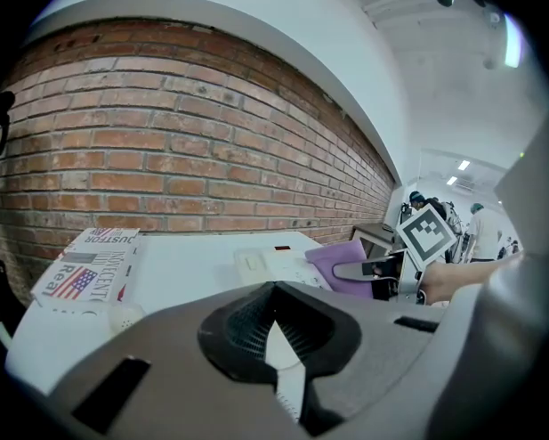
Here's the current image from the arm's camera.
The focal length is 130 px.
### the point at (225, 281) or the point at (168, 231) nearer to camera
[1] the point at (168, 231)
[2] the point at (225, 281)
2

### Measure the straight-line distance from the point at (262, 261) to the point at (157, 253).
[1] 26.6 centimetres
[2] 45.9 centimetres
1

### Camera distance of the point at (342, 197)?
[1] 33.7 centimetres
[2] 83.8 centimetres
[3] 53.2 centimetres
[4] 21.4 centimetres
2

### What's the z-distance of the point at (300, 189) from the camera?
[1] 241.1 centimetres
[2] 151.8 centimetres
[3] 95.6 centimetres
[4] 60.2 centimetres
4

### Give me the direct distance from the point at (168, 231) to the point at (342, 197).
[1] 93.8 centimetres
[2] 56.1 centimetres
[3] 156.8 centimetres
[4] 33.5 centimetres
1

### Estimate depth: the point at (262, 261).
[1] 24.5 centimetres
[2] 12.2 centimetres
1

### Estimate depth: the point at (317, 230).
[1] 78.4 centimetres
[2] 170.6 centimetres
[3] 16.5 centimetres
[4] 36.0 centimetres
1

